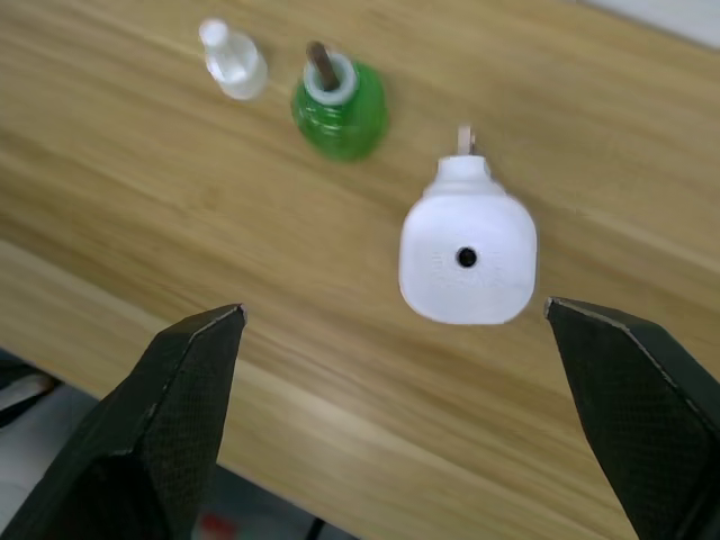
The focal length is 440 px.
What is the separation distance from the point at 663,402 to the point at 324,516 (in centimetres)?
19.4

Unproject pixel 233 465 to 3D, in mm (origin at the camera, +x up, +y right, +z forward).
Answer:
(-98, -65, 222)

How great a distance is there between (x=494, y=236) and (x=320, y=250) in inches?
3.51

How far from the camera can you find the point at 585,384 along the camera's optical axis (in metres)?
0.088

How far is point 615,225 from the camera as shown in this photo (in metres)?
0.202

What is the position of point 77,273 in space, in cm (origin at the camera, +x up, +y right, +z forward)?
(-0.1, -15.3, 23.3)

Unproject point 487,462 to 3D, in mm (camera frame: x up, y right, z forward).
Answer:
(-91, 61, 210)

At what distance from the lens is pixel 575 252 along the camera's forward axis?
0.204 m

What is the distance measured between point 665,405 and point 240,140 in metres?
0.211

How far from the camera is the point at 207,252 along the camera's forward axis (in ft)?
0.738

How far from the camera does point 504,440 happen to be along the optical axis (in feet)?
0.685

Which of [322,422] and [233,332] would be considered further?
[322,422]

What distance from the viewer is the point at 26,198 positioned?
0.777ft

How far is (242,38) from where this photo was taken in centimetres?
20.1

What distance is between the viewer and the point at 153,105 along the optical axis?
0.230 m

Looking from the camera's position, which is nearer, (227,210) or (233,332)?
(233,332)

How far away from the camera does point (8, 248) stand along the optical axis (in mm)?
238

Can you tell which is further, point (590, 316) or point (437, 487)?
point (437, 487)

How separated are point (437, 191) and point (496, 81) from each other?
0.084 metres

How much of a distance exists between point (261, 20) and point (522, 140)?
147 millimetres

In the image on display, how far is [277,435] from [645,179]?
216 mm
